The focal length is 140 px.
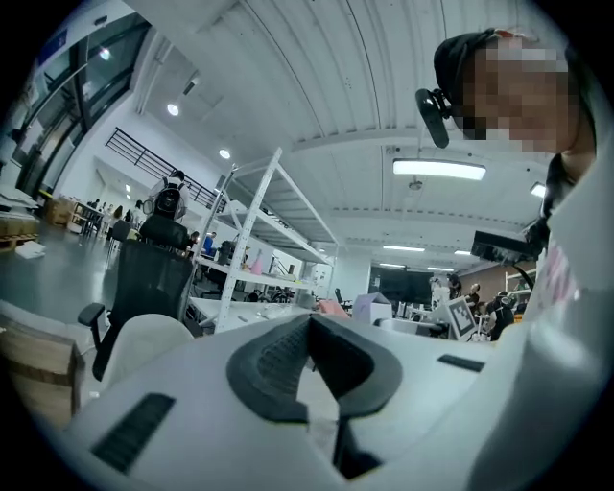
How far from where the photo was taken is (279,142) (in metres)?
1.73

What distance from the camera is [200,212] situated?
5316mm

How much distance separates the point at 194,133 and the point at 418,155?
6.83 m

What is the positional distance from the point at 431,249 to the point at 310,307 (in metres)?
4.31

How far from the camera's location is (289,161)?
199.7cm

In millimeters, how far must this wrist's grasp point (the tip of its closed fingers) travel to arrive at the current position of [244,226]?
831

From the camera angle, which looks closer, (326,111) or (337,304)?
(326,111)

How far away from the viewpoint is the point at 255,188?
4.624 feet

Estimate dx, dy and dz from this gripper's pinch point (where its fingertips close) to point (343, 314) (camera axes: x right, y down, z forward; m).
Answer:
(0.510, 0.995, 1.798)

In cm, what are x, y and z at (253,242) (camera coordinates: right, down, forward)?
(-188.8, 1.1, 478.9)

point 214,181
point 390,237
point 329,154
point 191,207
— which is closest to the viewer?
point 329,154

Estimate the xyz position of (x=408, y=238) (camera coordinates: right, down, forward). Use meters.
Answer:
(3.081, -0.108, 3.884)

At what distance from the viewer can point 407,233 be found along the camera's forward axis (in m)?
3.62

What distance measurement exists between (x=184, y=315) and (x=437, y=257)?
6791 millimetres

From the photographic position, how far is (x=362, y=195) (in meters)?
2.70

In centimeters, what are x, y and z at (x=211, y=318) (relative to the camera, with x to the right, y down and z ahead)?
(-60.3, 48.3, 73.0)

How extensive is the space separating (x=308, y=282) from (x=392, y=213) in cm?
236.6

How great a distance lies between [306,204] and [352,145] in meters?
0.95

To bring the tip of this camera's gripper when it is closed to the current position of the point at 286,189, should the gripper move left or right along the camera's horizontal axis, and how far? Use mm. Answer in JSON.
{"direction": "left", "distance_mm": 216}

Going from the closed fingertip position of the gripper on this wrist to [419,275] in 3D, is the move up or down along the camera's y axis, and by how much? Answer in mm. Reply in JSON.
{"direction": "down", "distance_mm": 689}

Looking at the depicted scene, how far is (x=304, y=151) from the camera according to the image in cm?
177.9

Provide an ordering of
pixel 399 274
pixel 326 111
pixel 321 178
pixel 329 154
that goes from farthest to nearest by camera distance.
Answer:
pixel 399 274 > pixel 321 178 > pixel 329 154 > pixel 326 111

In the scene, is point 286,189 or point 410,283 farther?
point 410,283

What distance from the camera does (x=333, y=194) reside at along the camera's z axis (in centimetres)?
289.8

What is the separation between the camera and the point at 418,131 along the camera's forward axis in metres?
1.11

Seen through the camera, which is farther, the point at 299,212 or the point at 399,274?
the point at 399,274

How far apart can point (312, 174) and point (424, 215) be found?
248.1 centimetres
